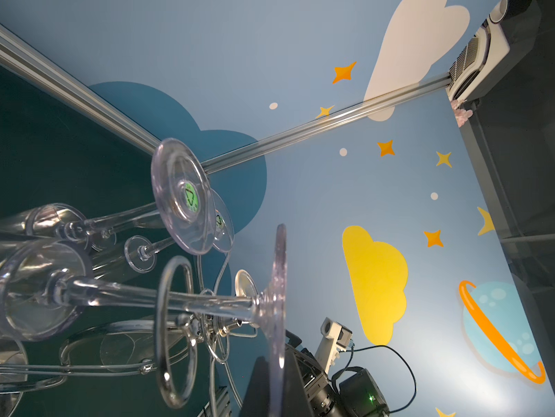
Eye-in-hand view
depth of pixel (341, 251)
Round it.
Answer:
76 centimeters
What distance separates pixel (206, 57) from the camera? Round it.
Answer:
48 centimeters
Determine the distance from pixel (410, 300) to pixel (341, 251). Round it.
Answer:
24 centimeters
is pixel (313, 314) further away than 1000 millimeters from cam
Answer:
no
